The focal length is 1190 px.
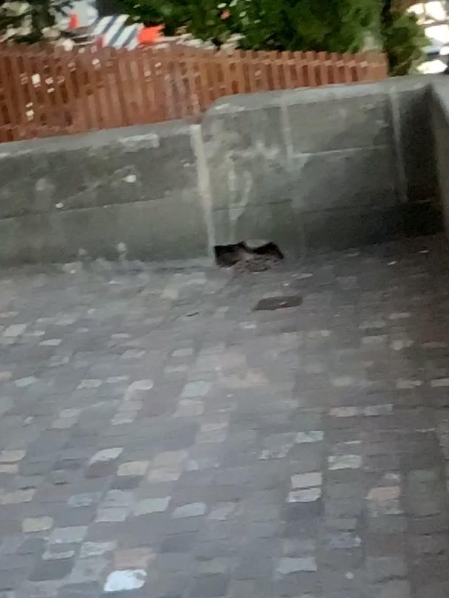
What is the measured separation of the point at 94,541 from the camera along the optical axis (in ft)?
10.1

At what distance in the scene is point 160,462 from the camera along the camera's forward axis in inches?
139

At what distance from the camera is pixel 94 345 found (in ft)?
15.8

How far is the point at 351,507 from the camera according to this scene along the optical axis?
121 inches

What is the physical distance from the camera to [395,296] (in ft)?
16.3

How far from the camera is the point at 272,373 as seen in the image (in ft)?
13.8
